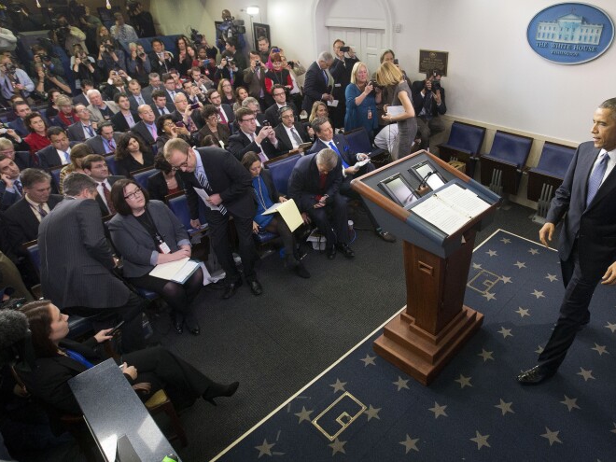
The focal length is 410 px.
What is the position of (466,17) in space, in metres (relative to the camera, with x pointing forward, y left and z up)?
(5.62, -2.25, 3.03)

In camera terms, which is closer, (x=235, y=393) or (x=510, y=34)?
(x=235, y=393)

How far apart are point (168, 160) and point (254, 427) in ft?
7.88

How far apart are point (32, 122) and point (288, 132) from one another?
3389 mm

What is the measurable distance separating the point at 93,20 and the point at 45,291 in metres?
11.5

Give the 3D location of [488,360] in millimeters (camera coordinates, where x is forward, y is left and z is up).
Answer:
(3248, -1493, -1071)

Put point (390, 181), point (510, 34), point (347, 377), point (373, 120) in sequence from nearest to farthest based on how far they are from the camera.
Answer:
point (390, 181), point (347, 377), point (510, 34), point (373, 120)

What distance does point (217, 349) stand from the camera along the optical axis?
379cm

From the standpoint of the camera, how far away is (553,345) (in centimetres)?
282

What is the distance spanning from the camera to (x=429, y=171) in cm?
296

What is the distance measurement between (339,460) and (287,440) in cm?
40

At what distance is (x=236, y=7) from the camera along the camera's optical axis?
35.2 feet

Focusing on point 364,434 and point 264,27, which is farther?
point 264,27

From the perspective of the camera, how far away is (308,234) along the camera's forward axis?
5.02 metres

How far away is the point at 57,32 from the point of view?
451 inches

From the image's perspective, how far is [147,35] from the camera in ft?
43.0

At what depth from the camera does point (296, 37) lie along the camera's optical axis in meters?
9.28

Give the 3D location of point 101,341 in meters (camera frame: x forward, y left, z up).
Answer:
(2.93, 1.39, -0.75)

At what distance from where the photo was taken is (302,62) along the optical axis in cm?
938

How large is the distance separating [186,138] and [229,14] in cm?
634

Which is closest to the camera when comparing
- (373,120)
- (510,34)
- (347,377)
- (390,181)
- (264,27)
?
(390,181)

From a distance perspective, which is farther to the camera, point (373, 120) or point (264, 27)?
point (264, 27)

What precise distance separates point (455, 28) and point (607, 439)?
5.44 m
